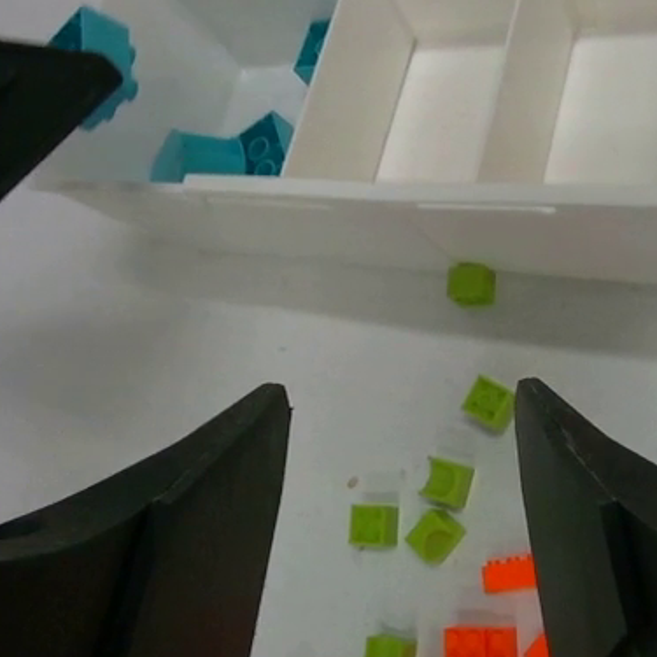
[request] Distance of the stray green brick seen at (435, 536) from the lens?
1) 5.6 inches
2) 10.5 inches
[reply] 2
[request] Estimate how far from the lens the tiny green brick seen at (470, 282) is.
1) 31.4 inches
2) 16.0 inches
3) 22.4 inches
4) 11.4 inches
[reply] 4
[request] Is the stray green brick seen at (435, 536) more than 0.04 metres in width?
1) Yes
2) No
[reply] 2
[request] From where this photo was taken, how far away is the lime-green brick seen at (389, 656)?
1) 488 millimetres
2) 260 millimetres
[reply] 2
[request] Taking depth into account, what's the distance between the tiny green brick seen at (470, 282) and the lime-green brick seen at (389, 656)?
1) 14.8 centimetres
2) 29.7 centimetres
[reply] 1
